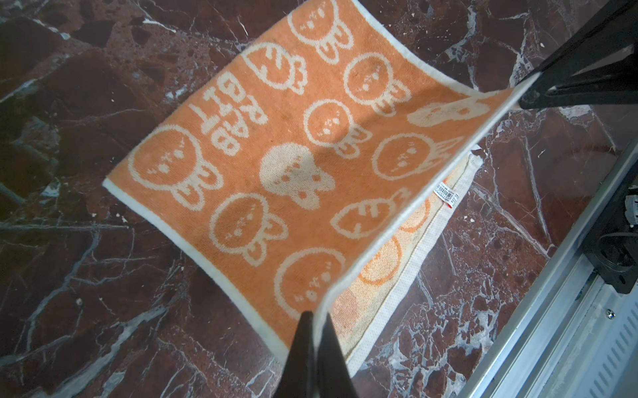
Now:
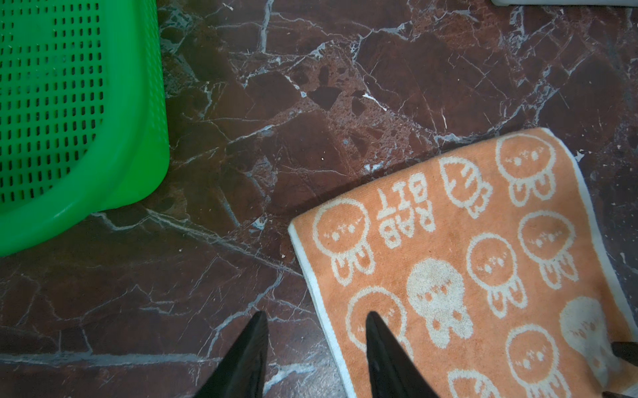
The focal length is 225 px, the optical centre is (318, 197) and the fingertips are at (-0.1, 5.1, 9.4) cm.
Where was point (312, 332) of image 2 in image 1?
[152, 276]
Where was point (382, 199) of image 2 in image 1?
[198, 112]
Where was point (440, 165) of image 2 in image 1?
[243, 58]
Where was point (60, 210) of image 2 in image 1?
out of view
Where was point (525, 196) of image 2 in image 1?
[335, 52]
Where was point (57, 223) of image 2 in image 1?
out of view
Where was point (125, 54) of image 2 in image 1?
out of view
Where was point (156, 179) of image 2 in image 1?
out of view
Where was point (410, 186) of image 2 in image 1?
[221, 88]
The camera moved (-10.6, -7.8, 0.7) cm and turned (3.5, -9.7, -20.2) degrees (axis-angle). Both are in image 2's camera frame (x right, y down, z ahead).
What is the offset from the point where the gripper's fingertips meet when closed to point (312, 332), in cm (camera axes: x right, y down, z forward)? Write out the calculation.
Same point in image 1: (152, 276)
Lens distortion: small
Corrected for the turn = (152, 276) rotated by (-3.5, 9.7, 20.2) degrees = (185, 231)
Parallax in x = 185 - 312 = -127 px
Pixels from centre = 185 - 318 = -133 px
Depth = (focal length × move right - pixels from centre × move ahead) / parallax = (225 × (-10.6) - (-133) × 0.7) / (-127) = (-2385 - (-93.1)) / (-127) = -2291.9 / (-127) = 18.0 cm
Right of the camera ≈ -0.4 cm
Down from the camera ≈ 10.1 cm
Offset = (right, down, depth) - fingertips = (-0.4, 10.1, 18.0) - (-0.1, 5.1, 9.4) = (-0.3, 5.0, 8.6) cm
Between the fingers? no
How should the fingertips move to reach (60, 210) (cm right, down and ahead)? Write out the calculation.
Same point in image 1: out of view, so can't triangulate
Estimated depth ≈ 9.0 cm
Right of the camera = (x - centre x) × depth / focal length = (60 - 318) × 9.0 / 225 = -10.3 cm
Down from the camera = (y - centre y) × depth / focal length = (210 - 197) × 9.0 / 225 = 0.5 cm
Offset = (right, down, depth) - fingertips = (-10.3, 0.5, 9.0) - (-0.1, 5.1, 9.4) = (-10.2, -4.6, -0.4) cm
Between the fingers? no
